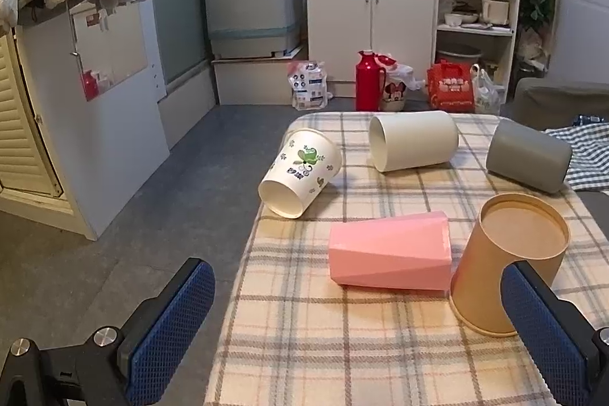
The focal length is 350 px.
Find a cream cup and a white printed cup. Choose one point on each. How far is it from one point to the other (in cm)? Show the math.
Cream cup: pixel (414, 141), depth ≈ 41.8 cm
White printed cup: pixel (300, 172), depth ≈ 35.2 cm
Difference in the image plane ≈ 13.1 cm
Depth difference = 41.8 − 35.2 = 6.6 cm
Total distance = √(difference in the image plane² + depth difference²) = √(13.1² + 6.6²) = 14.7 cm
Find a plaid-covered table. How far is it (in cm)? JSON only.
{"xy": [370, 371], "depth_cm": 22.5}
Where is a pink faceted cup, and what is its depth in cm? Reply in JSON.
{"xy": [390, 259], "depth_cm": 26.2}
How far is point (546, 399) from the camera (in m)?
0.188
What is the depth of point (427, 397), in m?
0.204
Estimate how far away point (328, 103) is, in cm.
196.5
